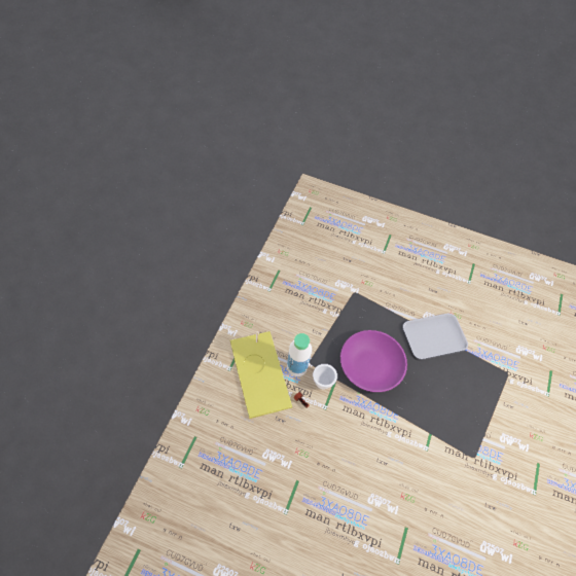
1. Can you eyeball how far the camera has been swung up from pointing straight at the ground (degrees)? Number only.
32
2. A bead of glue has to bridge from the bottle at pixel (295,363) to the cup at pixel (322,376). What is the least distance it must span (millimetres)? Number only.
17
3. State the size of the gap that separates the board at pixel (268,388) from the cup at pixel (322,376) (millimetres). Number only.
57
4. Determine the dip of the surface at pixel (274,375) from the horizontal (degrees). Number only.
0
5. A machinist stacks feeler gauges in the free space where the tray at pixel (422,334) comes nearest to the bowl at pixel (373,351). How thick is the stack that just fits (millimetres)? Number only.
32
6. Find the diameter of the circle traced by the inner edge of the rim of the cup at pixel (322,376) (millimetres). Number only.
41
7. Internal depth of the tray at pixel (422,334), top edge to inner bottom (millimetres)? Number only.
9
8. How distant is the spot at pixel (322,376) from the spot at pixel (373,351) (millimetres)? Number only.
129
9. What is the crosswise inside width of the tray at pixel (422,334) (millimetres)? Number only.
86
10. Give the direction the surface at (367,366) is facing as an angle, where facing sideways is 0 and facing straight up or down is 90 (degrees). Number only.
90
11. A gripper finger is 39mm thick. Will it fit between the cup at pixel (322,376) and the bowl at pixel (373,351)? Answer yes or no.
No.
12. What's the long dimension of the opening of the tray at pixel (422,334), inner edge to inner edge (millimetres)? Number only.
122
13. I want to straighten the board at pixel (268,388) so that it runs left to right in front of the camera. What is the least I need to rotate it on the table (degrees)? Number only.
74
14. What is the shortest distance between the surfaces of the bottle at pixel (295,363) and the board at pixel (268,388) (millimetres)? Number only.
13
